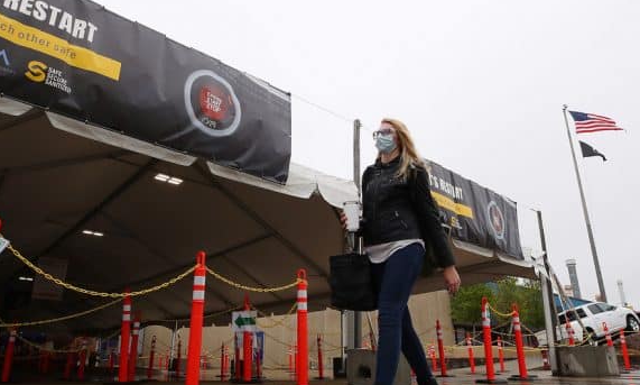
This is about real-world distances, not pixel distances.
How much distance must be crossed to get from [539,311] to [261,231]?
30.4 meters

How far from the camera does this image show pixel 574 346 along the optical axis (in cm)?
979

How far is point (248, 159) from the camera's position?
5397mm

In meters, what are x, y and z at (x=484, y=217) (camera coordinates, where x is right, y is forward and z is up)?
(3.37, 9.19, -0.51)

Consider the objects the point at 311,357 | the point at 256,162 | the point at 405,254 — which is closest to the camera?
the point at 405,254

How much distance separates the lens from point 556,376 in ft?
31.5

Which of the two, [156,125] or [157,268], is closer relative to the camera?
[156,125]

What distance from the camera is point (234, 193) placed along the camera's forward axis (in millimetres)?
6791

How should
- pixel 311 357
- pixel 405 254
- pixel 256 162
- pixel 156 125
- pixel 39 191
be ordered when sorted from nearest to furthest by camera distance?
pixel 405 254 < pixel 156 125 < pixel 256 162 < pixel 39 191 < pixel 311 357

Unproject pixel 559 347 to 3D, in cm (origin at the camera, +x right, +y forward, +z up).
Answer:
(519, 971, -337)

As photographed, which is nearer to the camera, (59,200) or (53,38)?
(53,38)

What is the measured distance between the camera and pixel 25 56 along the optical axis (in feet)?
12.7

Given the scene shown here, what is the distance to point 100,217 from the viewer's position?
7.94 meters

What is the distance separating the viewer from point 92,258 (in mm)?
10328

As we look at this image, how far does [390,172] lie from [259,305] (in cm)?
1124

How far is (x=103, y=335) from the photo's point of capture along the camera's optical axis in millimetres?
20326

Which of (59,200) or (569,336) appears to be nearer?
(59,200)

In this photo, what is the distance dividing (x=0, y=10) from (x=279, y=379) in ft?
30.4

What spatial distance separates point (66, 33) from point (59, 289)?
359 inches

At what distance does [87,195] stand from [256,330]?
4.29 meters

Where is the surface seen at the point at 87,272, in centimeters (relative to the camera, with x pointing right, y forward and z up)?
(-624, 1149, -214)

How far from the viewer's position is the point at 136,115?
4502mm

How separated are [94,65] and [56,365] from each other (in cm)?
2022
